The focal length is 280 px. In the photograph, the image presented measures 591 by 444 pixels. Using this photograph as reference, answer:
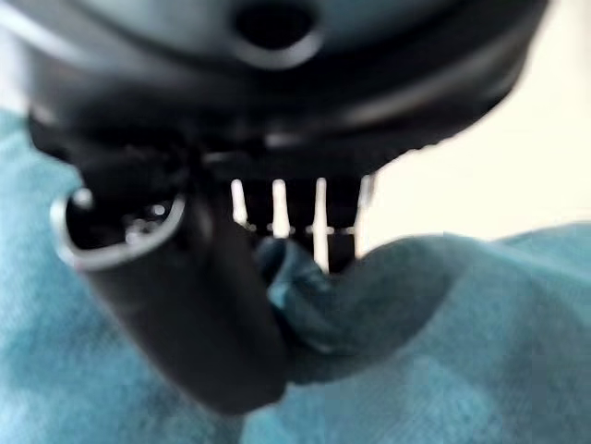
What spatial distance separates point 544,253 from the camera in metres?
0.12

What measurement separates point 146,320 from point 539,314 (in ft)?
0.46

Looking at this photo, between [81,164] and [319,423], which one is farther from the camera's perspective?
[319,423]

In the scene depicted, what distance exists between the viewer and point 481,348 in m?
0.11

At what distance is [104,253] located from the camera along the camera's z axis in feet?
0.21

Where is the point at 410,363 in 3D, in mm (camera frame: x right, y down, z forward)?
(43, 50, 105)

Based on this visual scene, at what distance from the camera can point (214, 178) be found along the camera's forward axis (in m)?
0.07

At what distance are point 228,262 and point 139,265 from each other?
0.88 inches

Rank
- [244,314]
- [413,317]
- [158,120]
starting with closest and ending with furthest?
[158,120] < [244,314] < [413,317]

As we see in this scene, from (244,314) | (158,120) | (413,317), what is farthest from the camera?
(413,317)

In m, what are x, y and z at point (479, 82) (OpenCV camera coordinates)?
(0.036, -0.029, 0.054)

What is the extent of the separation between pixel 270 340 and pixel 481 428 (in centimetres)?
7.8

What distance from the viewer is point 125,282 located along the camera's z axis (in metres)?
0.07

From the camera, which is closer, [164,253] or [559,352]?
[164,253]

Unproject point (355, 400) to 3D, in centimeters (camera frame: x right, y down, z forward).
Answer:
(2.3, 6.2, 10.3)

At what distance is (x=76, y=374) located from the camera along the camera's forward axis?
0.314 ft

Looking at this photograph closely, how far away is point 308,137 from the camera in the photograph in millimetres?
60

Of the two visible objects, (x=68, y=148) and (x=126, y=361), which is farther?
(x=126, y=361)

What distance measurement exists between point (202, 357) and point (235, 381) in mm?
17

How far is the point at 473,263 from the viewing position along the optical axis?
117 mm

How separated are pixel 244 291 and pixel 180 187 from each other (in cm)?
3.6

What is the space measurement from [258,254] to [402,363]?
0.225 feet

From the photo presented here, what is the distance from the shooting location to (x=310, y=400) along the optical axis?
0.11 metres
